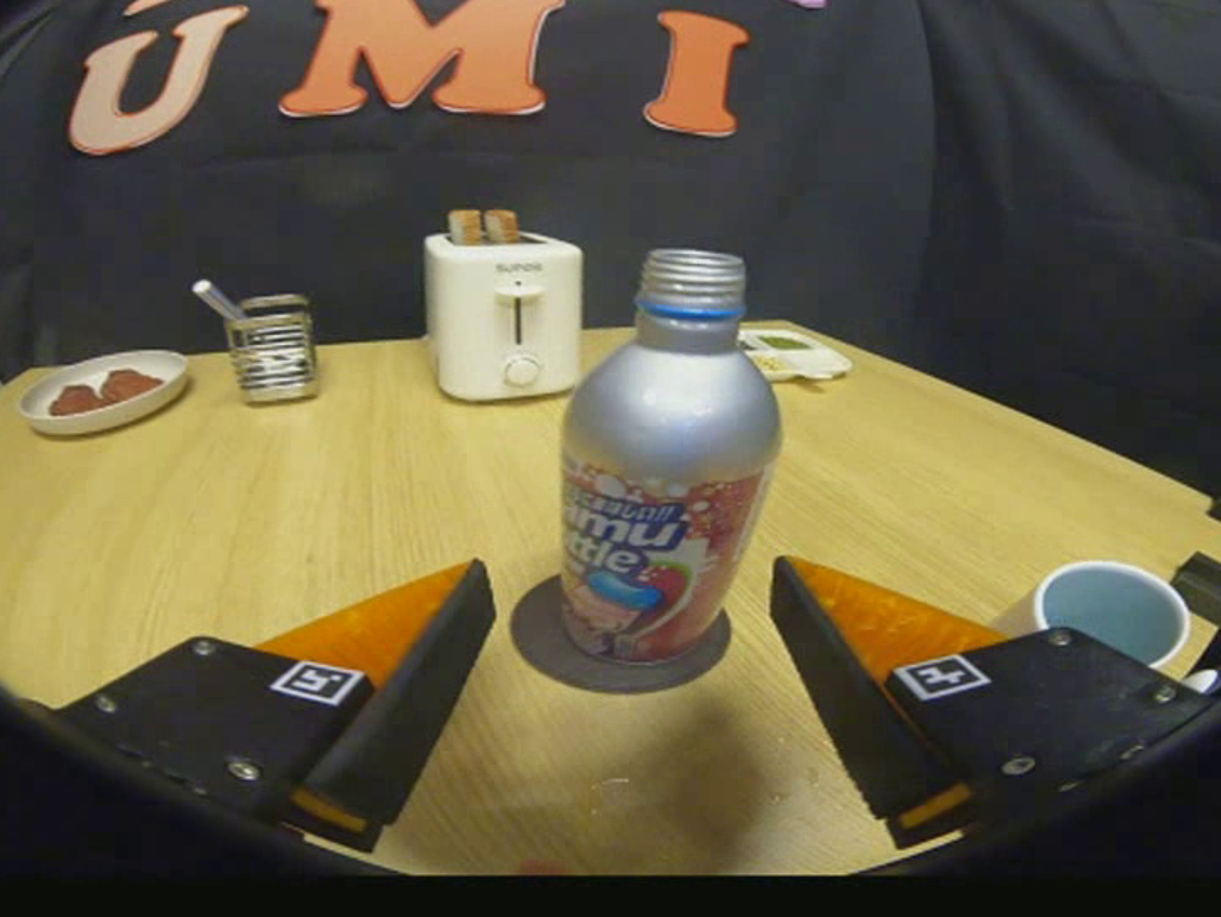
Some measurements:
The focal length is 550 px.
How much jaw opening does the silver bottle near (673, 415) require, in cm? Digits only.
6.4
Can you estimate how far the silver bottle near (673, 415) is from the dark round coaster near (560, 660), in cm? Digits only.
13.3
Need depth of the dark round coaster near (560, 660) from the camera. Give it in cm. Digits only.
19.7
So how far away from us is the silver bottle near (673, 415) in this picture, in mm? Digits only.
151
